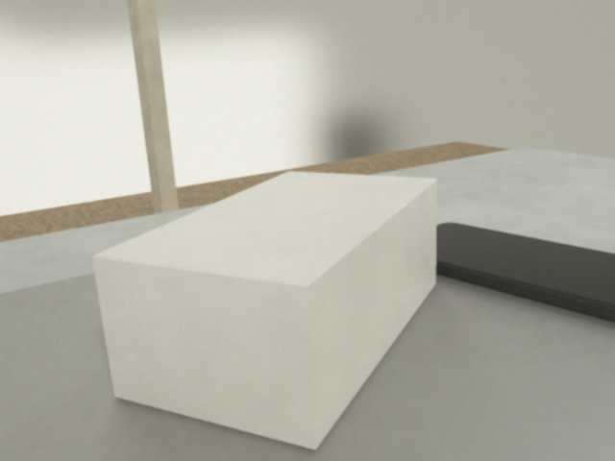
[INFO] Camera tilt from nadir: 73°
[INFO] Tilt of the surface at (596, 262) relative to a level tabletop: 0°
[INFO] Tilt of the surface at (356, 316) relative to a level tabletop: 90°
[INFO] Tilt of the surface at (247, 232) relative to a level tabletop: 0°
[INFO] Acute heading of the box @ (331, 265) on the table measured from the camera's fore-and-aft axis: 27°
